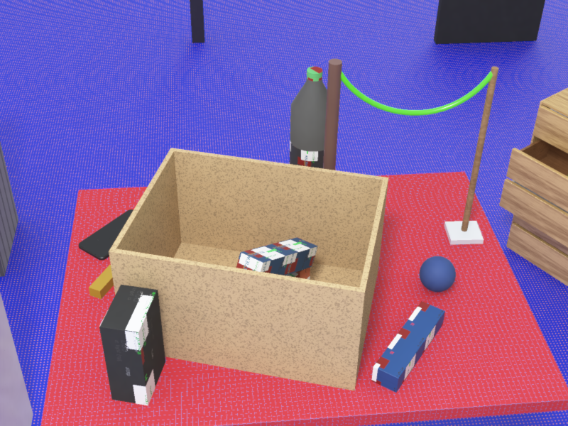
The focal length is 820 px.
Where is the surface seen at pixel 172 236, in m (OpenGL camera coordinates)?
(-0.213, -0.045, -1.566)

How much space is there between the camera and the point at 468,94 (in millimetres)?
1463

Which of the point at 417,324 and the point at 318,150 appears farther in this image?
the point at 318,150

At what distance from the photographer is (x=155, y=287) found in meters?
1.302

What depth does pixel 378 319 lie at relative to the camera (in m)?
1.477

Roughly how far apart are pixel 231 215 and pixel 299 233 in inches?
5.32

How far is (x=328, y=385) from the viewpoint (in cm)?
135.3

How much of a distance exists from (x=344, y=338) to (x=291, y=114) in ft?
1.689

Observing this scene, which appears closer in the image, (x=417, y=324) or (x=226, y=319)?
(x=226, y=319)

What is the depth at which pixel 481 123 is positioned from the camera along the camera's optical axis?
150.3cm

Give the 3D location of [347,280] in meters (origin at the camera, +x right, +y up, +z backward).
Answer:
(0.120, -0.128, -1.552)

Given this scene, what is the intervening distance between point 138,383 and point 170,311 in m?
0.123

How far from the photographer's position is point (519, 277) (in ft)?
8.785

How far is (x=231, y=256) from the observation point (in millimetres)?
1602

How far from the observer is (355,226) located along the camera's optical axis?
1.514 m

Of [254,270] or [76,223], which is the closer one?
[254,270]

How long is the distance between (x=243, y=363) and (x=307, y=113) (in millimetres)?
500

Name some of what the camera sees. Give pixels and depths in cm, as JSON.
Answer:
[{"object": "ball", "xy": [437, 273], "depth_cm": 149.3}, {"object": "box", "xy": [407, 346], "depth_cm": 137.6}, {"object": "block", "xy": [102, 284], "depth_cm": 150.9}]
